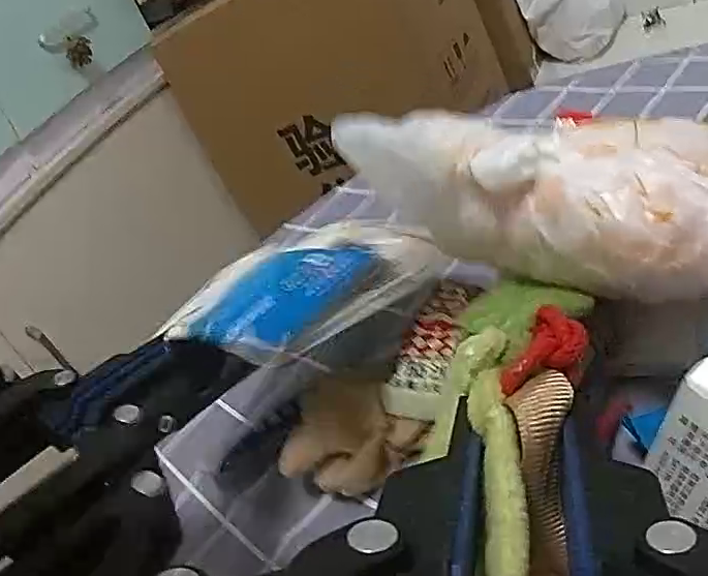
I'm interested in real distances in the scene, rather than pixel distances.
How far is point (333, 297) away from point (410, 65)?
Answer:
74.5 centimeters
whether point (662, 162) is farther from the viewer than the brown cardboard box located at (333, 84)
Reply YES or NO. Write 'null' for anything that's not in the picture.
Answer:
NO
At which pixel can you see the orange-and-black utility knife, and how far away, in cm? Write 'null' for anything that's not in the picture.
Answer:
null
